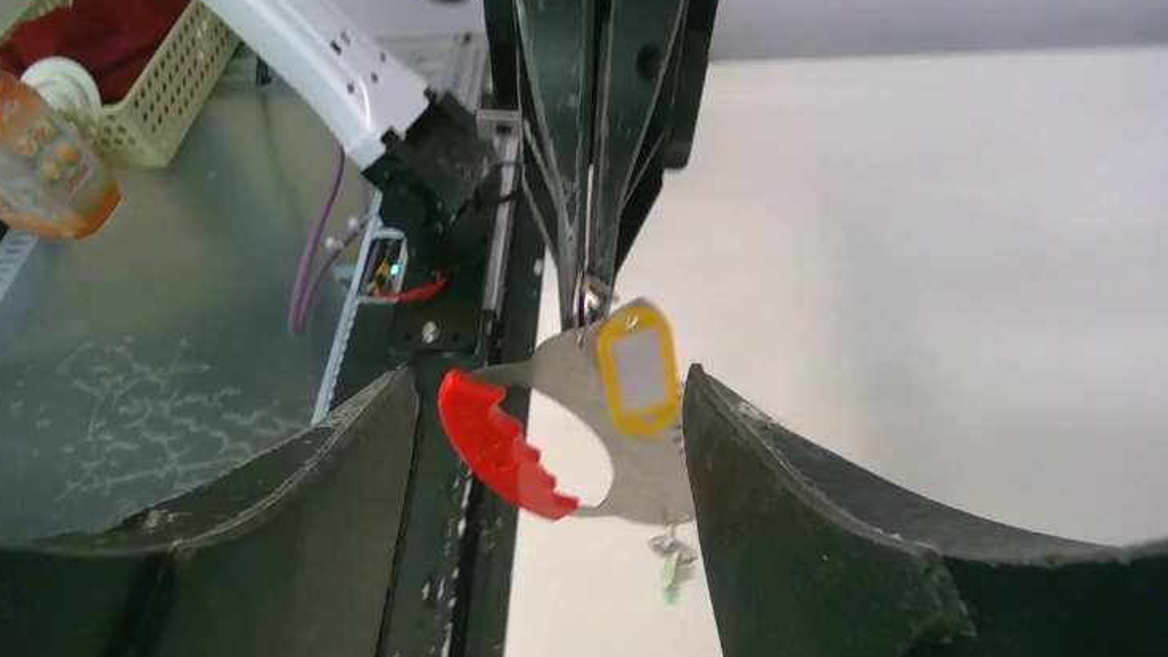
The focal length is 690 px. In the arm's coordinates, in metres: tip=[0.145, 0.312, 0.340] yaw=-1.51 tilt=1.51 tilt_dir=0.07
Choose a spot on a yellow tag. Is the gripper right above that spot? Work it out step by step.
Yellow tag: at (635, 345)
Going straight down, the gripper lands at: (600, 645)
Error right in the picture ≈ 0.022 m
Error up in the picture ≈ 0.032 m
Picture right, in the arm's axes = (cos(yaw), sin(yaw)) = (cos(-1.51), sin(-1.51)) = (0.061, -0.998)
Picture up, in the arm's axes = (-sin(yaw), cos(yaw)) = (0.998, 0.061)
Move = error right × picture right + error up × picture up = 0.022 × (0.061, -0.998) + 0.032 × (0.998, 0.061) = (0.033, -0.020) m
New position = tip + move = (0.145, 0.312) + (0.033, -0.020) = (0.178, 0.292) m
Distance to move = √(0.033² + (-0.020)²) = 0.039 m
Lined up (within 0.02 m)? 0.039 ≥ 0.02, so no
